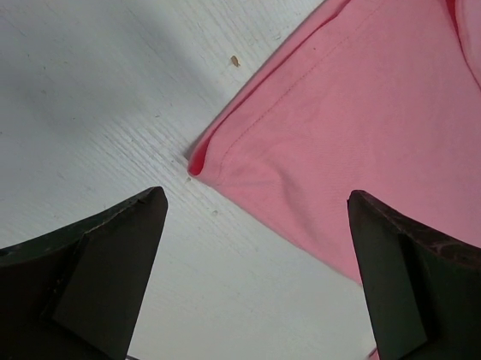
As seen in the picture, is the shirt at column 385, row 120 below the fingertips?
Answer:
no
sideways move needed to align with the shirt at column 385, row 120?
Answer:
right by 9.5 centimetres
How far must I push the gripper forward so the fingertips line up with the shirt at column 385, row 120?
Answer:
10.4 centimetres
